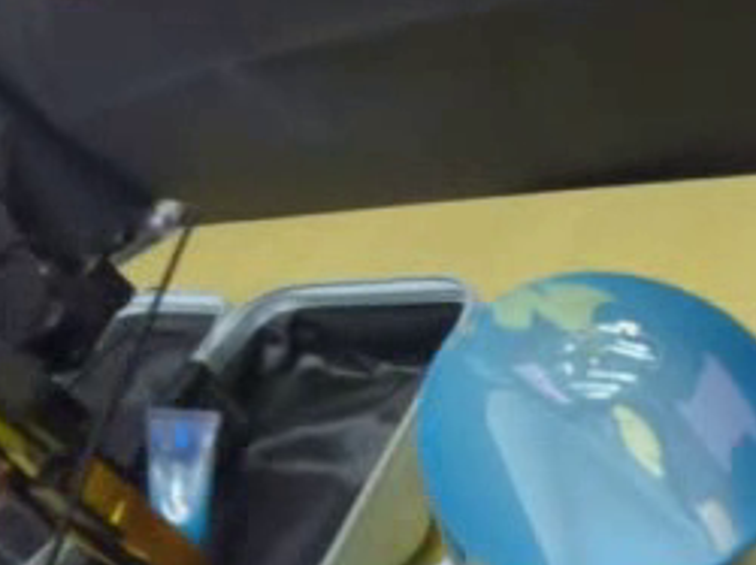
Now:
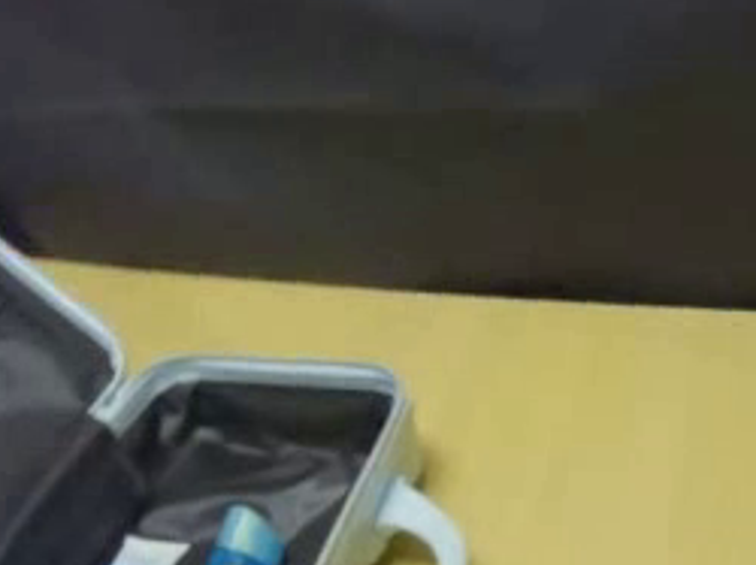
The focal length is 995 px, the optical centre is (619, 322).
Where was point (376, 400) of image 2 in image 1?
[448, 310]
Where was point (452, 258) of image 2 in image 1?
[555, 150]
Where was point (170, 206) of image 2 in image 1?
[275, 144]
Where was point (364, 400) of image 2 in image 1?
[439, 311]
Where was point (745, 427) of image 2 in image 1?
out of view
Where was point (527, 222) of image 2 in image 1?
[618, 103]
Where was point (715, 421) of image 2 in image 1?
out of view
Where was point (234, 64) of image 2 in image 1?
out of view
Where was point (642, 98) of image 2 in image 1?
out of view
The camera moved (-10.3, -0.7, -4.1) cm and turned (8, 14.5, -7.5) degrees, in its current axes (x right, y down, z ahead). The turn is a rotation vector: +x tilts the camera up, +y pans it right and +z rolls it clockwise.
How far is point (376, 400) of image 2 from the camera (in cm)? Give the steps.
In image 1: (448, 310)
Lens distortion: too large to triangulate
Depth by eye ≈ 59.7 cm
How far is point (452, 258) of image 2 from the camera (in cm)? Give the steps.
In image 1: (555, 150)
Lens distortion: too large to triangulate
Depth by eye ≈ 85.2 cm
